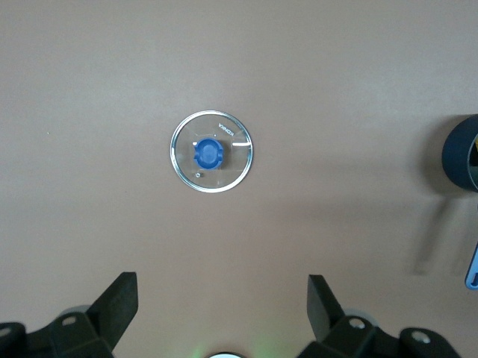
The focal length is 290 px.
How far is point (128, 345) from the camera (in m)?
0.705
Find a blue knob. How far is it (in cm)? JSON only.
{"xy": [208, 149], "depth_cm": 55.9}
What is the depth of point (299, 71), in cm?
57.7
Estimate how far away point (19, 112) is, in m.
0.610
